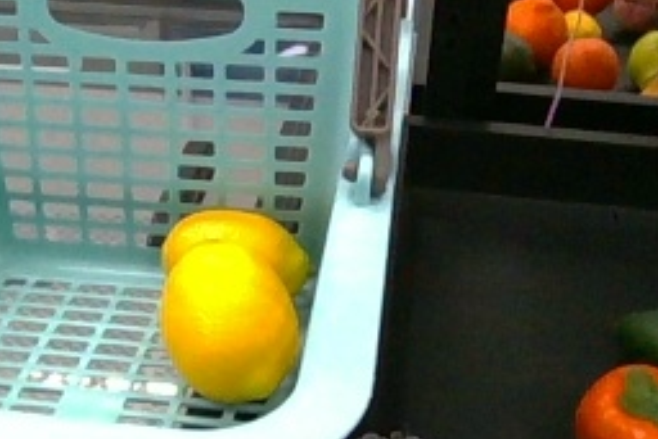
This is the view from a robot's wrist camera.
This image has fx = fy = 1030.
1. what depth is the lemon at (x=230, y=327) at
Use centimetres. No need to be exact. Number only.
47
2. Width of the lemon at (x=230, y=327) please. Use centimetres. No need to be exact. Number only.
6
